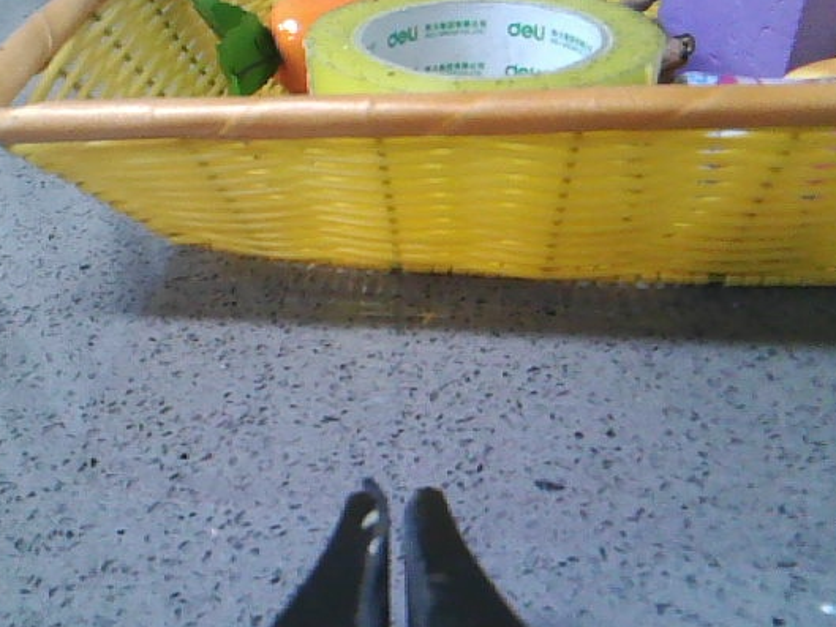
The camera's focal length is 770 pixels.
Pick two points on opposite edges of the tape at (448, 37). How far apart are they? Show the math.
Actual span ≈ 10.8 cm
Edges: (306, 43), (663, 31)
Span in pixels = sqrt((663 - 306)^2 + (43 - 31)^2) = 357 px
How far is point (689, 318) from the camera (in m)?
0.219
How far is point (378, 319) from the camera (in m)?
0.225
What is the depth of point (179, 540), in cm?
16.7
